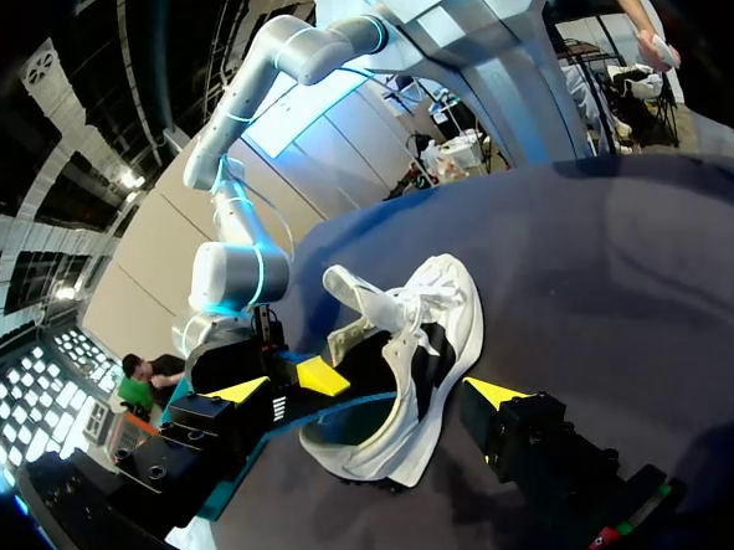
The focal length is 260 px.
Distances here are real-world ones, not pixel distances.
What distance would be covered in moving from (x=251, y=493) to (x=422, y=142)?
9.833 ft

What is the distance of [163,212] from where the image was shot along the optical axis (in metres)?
1.70

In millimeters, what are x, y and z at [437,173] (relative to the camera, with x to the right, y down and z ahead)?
(662, -960, 2278)

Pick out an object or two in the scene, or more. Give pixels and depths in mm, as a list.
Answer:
- shoe (409, 350): 209 mm

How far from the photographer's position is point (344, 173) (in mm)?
2409

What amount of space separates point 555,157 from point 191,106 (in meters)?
7.01

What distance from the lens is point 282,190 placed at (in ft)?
6.88

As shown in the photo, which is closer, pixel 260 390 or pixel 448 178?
pixel 260 390

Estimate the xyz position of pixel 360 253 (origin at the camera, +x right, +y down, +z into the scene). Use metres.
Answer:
(-0.015, -0.051, 0.635)

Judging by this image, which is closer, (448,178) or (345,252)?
(345,252)

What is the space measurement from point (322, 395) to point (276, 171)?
2.23 metres

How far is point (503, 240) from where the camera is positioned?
13.64 inches

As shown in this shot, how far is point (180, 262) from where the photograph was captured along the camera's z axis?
1876 millimetres

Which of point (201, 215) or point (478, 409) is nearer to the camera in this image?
point (478, 409)

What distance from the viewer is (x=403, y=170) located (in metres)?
2.83

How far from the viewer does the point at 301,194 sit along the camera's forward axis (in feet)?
7.22

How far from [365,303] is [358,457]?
12.7cm

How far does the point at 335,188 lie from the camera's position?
2.38 meters
